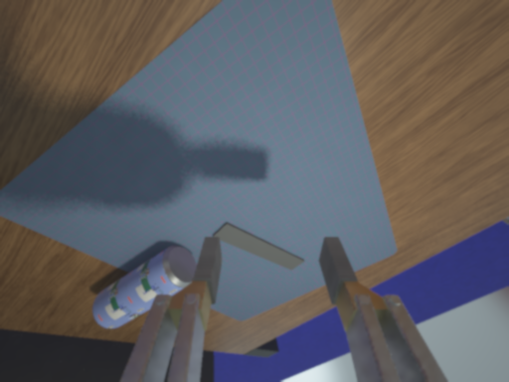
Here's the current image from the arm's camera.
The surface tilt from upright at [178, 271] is 1 deg.
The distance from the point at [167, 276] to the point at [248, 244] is 106 mm.
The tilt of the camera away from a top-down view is 40 deg.
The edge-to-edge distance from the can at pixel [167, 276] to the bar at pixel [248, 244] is 39 mm.
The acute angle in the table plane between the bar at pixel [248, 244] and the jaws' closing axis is 43 deg.
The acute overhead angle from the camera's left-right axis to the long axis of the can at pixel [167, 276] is 35 deg.
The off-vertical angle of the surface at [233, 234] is 89 deg.
